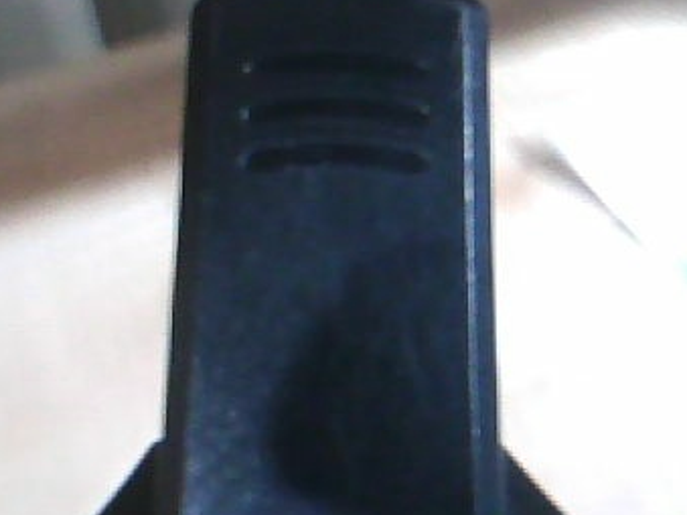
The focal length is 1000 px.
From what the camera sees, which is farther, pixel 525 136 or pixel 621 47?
pixel 621 47

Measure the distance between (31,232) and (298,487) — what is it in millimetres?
270

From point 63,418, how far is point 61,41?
22.3cm

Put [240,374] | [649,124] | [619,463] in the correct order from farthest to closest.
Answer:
1. [649,124]
2. [619,463]
3. [240,374]

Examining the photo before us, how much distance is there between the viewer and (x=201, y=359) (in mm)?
94

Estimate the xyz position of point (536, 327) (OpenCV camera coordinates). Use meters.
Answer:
(0.054, 0.020, 0.284)

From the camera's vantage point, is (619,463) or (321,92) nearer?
(321,92)

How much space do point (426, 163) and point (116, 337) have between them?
210 mm

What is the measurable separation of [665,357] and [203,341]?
0.205 m

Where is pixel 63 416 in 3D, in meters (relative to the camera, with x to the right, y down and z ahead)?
(-0.077, 0.044, 0.273)

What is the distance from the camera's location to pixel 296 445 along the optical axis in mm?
92

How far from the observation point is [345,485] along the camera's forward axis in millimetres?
91

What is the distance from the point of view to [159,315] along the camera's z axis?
30.0cm

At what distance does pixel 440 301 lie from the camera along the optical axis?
3.83 inches

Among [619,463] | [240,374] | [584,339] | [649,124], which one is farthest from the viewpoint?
[649,124]

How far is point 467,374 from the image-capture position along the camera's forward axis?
3.74 inches

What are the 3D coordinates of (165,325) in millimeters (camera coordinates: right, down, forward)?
(-53, 20, 297)

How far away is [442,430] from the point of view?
9.3cm

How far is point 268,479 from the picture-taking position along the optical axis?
91 mm

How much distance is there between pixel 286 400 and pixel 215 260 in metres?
0.015

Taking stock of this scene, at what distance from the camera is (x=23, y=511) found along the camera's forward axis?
251 mm
